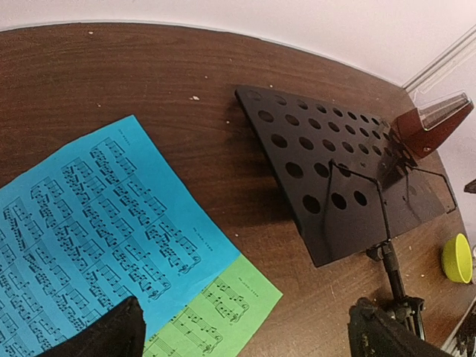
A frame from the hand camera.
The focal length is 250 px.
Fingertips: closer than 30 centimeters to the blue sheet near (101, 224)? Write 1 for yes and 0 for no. 1
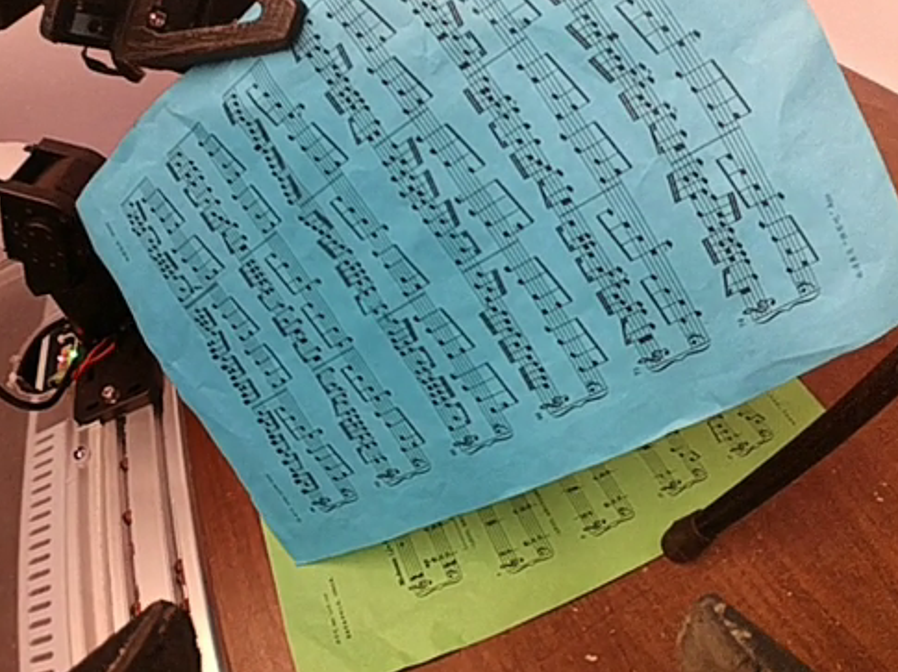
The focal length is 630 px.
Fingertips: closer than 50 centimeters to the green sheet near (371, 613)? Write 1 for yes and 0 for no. 1
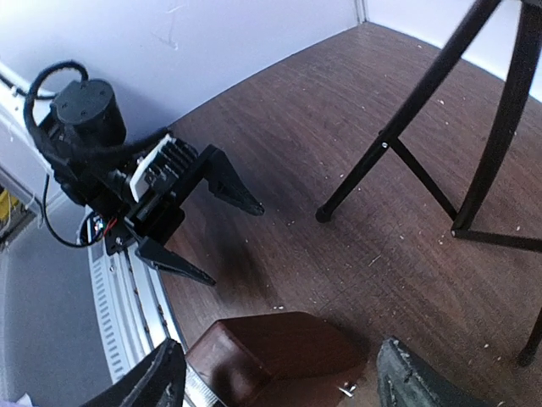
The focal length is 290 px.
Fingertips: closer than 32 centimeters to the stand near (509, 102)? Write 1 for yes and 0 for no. 1
